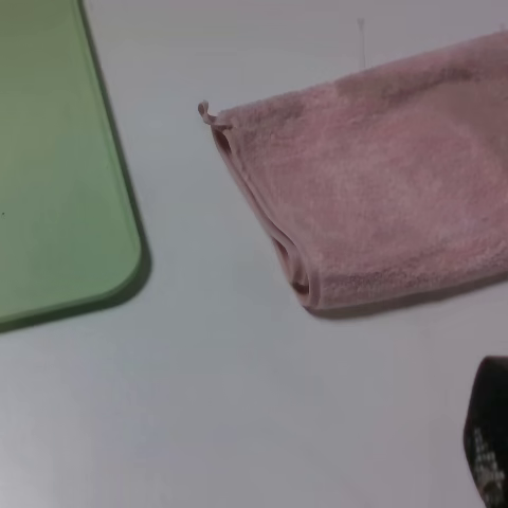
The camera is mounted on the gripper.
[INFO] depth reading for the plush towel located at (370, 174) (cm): 43
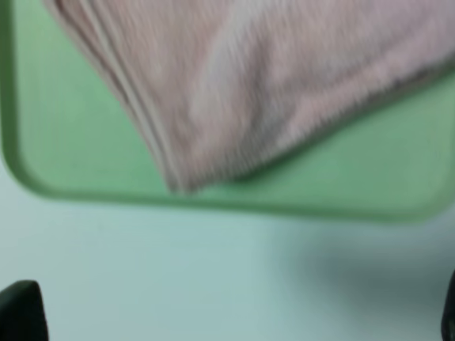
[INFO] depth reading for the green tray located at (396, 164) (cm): 27
